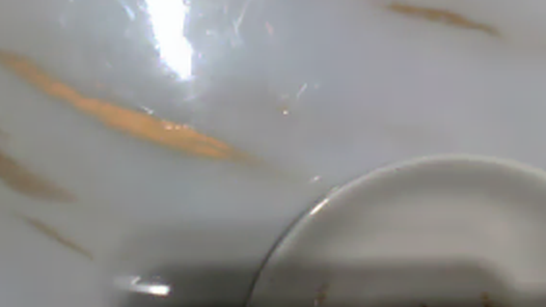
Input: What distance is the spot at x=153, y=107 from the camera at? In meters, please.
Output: About 0.225 meters.
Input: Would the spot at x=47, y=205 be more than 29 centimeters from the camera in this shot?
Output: Nope.
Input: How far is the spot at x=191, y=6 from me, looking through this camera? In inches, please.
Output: About 8.9 inches.
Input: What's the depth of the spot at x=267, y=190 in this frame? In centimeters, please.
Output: About 22.8 centimeters.
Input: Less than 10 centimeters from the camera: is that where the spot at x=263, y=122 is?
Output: Nope.
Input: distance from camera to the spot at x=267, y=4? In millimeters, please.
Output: About 228 millimeters.
